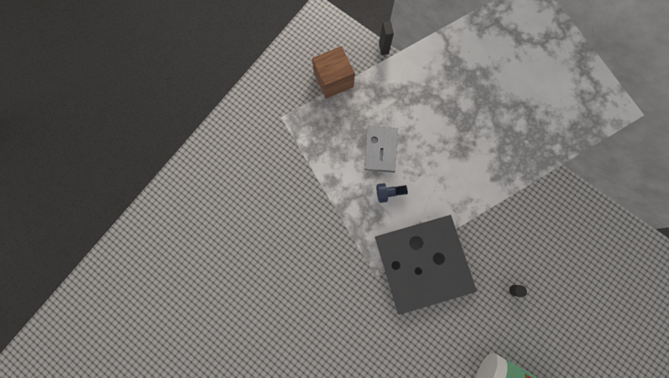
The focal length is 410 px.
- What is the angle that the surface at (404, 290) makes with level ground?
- 0°.
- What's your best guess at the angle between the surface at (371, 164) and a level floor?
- 0°.
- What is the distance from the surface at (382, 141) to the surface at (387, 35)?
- 17 centimetres.
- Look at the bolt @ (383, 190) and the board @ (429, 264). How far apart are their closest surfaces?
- 5 centimetres.
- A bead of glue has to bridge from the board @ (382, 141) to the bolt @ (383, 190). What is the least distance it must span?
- 2 centimetres.
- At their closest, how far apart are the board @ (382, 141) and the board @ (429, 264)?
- 9 centimetres.
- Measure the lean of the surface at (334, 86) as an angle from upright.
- 1°.
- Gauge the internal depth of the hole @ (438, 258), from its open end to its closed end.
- 1 centimetre.
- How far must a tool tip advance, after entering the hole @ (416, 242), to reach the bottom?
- 1 centimetre.
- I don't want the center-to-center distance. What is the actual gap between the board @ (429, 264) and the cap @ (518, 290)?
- 5 centimetres.
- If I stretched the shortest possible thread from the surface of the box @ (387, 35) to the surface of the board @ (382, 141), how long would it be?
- 13 centimetres.
